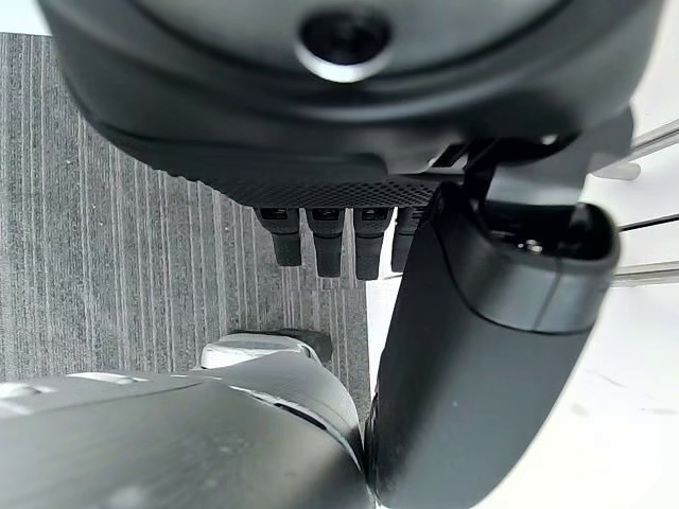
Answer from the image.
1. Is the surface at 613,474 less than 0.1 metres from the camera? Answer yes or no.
No.
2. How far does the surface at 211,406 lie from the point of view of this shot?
0.071 metres.
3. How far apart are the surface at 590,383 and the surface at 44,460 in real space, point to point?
0.258 metres.
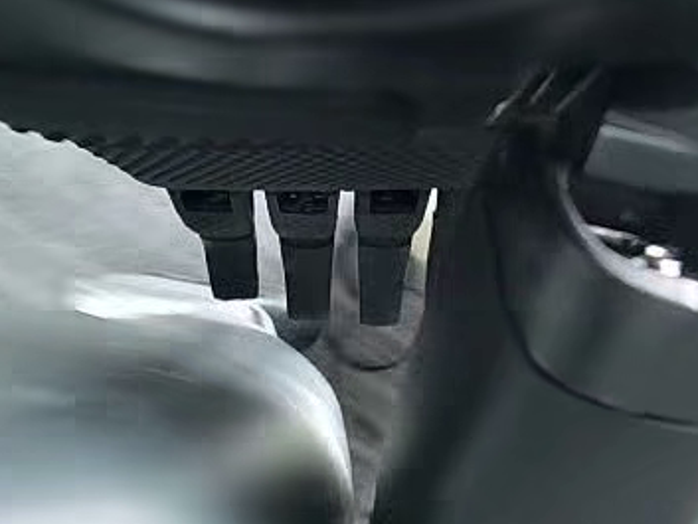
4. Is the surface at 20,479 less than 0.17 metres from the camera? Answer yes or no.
Yes.
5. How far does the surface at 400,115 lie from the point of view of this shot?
0.065 metres.
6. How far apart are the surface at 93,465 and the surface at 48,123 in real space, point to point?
0.068 metres.
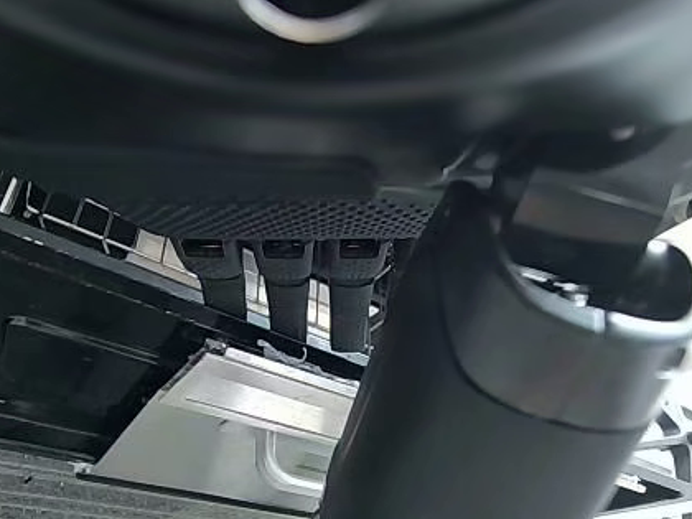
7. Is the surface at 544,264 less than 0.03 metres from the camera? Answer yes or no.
No.
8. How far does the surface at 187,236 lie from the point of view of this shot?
0.102 metres.
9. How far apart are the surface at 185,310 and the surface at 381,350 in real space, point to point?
0.187 metres.
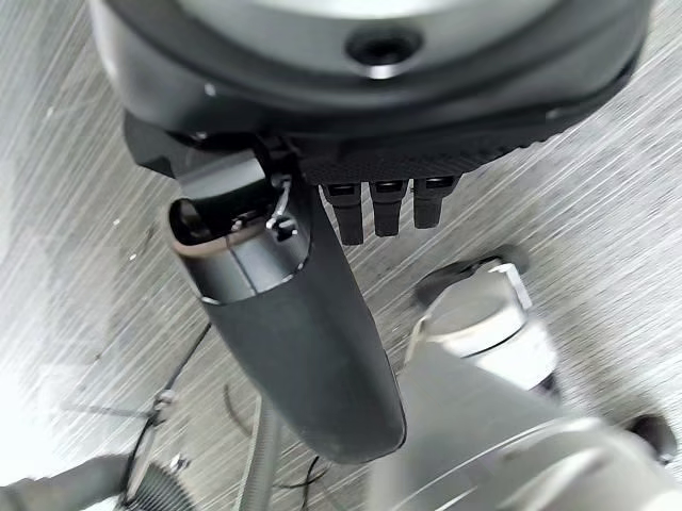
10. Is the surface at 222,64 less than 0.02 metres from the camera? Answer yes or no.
No.
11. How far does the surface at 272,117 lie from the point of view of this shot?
0.052 metres.
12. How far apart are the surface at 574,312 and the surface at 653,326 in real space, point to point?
0.118 metres.
